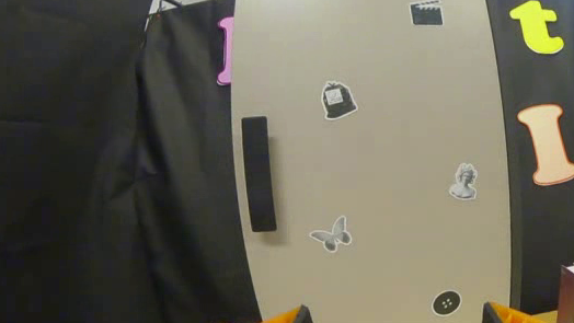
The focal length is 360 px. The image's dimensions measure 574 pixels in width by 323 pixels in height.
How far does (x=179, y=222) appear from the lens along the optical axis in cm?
126.8

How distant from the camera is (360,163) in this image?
1.395ft

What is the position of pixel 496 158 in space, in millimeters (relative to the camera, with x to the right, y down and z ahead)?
(271, -5, 411)

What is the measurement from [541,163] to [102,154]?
1.590m

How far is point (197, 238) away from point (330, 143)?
0.985 metres

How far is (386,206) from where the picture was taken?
420mm

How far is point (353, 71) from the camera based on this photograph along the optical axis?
43.2cm

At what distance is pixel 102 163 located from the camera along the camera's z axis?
1.077m

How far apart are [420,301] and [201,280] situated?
3.381 feet

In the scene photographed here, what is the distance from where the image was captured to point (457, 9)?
1.402 feet

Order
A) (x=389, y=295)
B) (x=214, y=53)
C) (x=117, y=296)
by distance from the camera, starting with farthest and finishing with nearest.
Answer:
1. (x=214, y=53)
2. (x=117, y=296)
3. (x=389, y=295)

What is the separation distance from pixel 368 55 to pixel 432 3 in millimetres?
136

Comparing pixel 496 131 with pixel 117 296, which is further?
pixel 117 296

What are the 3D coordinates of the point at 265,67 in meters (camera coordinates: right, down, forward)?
(-0.032, -0.133, 0.440)

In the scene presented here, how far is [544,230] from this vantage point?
1.063 metres

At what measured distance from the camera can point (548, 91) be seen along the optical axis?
1.175 metres

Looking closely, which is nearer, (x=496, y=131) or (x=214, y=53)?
(x=496, y=131)

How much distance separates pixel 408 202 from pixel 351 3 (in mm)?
311

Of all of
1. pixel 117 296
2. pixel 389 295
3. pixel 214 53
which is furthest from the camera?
pixel 214 53

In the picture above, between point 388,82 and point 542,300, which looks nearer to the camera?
point 388,82

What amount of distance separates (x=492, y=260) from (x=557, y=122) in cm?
113.3

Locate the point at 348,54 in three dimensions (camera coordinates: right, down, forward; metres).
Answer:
(0.072, -0.156, 0.434)

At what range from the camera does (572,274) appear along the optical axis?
1.740ft
